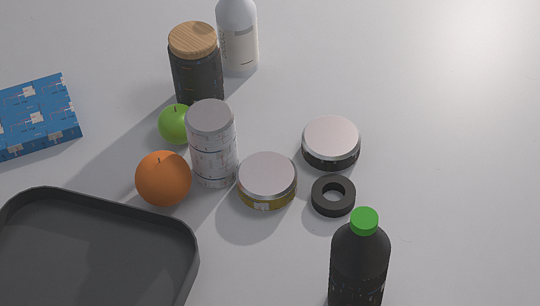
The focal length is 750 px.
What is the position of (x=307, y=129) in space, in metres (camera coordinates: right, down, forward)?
(0.053, -0.033, 1.073)

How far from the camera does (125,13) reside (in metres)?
1.298

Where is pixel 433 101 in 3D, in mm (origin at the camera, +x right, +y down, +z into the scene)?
(250, -79, 1147)

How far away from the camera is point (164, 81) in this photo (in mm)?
1191

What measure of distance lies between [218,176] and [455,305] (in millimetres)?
354

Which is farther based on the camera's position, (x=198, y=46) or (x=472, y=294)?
(x=198, y=46)

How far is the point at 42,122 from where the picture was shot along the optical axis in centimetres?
110.8

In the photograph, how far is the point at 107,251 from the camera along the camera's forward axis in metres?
0.991

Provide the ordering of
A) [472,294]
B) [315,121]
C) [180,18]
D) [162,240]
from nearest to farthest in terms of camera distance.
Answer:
[472,294]
[162,240]
[315,121]
[180,18]

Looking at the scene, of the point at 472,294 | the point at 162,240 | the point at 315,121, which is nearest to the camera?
the point at 472,294

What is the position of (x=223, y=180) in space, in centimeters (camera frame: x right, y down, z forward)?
(-6.5, 3.8, 103.8)

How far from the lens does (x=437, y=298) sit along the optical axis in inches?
36.92

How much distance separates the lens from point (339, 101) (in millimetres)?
1153

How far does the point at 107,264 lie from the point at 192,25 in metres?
0.359

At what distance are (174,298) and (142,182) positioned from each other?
0.160 m

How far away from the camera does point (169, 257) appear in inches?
38.66

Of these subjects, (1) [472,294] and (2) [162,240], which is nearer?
(1) [472,294]

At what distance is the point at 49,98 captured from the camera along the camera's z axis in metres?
1.139

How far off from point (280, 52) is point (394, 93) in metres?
0.201

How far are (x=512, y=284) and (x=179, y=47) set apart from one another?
546 millimetres

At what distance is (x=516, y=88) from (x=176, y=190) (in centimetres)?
55.3

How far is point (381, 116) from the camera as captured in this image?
1131mm
